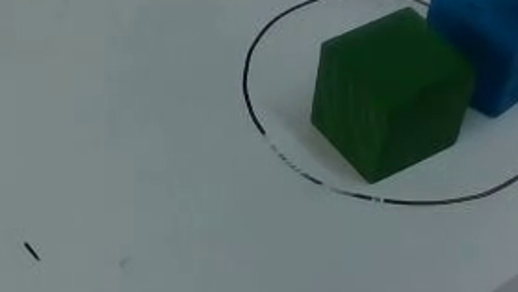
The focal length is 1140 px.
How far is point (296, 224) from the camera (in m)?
0.505
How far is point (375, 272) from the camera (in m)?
0.487
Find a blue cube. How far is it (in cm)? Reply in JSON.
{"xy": [504, 10], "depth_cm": 51.3}
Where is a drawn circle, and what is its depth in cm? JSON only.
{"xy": [383, 192], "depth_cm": 51.6}
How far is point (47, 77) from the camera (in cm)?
57.2
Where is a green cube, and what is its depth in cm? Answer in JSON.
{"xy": [392, 84], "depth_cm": 48.7}
